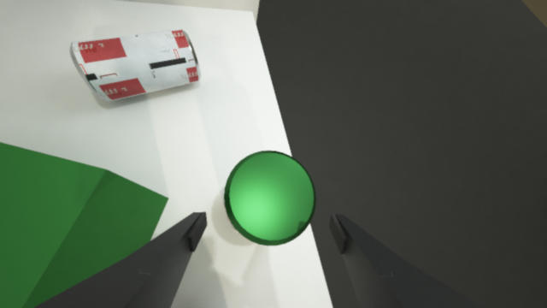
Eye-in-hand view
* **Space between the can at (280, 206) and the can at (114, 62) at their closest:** 154 millimeters
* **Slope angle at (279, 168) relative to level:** 0 degrees
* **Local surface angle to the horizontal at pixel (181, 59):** 49 degrees
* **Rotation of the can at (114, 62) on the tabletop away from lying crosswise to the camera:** 28 degrees
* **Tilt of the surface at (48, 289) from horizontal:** 90 degrees
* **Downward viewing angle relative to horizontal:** 66 degrees
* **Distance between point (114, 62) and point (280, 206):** 237 millimeters
